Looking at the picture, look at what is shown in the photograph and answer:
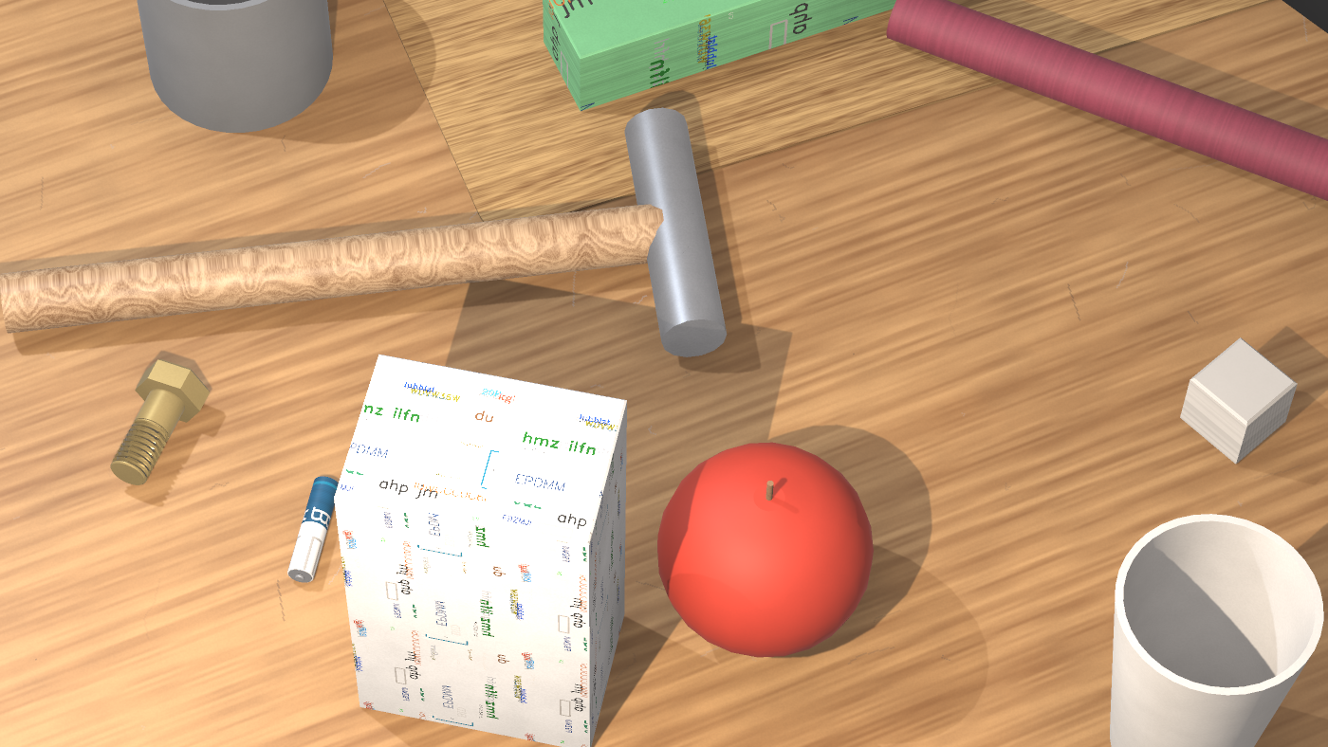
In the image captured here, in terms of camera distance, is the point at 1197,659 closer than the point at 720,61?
Yes

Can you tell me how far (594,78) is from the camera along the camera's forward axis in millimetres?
1442

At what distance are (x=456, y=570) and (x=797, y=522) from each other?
0.141 metres

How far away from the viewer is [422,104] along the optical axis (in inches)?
57.52

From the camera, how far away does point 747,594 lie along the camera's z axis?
1.257 m

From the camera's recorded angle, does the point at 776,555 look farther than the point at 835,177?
No

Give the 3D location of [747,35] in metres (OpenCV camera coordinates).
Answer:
(0.036, -0.147, 1.463)

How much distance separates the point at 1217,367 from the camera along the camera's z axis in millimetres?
1354

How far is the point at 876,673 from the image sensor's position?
1.309 meters

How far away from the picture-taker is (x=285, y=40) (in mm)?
1413

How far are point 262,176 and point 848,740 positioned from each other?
361 millimetres

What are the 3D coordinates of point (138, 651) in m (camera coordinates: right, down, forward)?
(-0.204, 0.108, 1.309)

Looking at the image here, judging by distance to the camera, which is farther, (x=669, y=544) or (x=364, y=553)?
(x=669, y=544)

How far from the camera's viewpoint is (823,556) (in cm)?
126.0

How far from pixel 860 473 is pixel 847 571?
99 mm

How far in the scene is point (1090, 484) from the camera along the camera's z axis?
1.358 meters

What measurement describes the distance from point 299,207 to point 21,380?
0.140m
